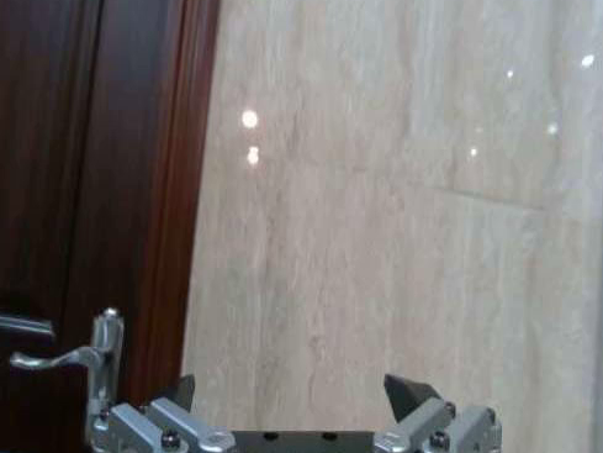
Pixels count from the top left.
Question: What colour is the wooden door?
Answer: Dark reddish brown

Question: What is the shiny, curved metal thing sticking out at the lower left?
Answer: Handle

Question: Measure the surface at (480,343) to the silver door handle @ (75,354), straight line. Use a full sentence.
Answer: Taking depth into account, the surface at (480,343) and the silver door handle @ (75,354) are 19.8 in apart.

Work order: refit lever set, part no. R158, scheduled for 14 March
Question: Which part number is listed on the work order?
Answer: R158

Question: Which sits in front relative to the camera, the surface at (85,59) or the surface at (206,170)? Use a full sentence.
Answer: Of the surface at (85,59) and the surface at (206,170), the lower depth value goes to the surface at (206,170).

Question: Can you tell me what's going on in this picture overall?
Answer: A dark wooden door with metal hardware stands on the left, next to a polished, beige stone-like wall that reflects several bright lights. The two jaws of a gripper reach in from the bottom edge.

